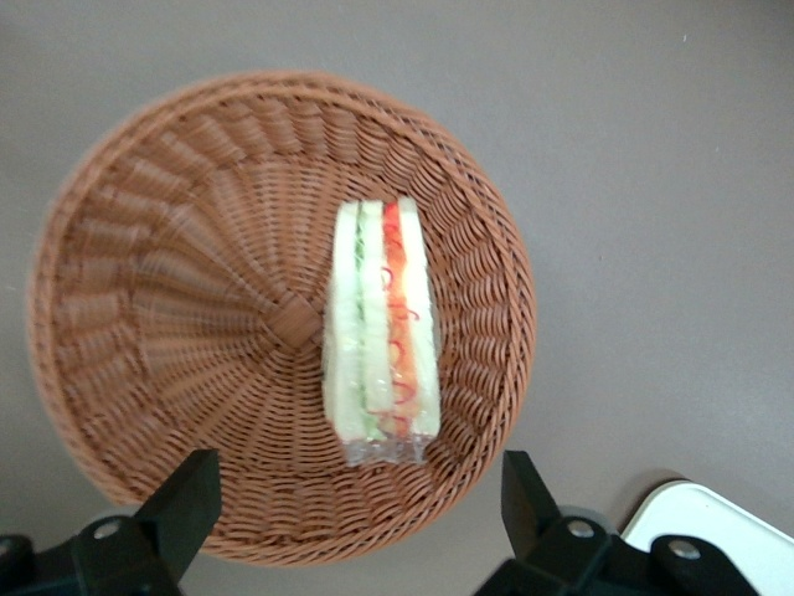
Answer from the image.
Input: Is it an upward or downward move in the gripper's image to point at the basket located at (163, 312)?
Output: up
Input: In which lateral direction, left or right, does the basket located at (163, 312) sit relative to the gripper?
Output: left
Input: How far does the hand have to reach forward to get level with the basket located at (163, 312)? (in centimetres) Roughly is fine.
Output: 16 centimetres
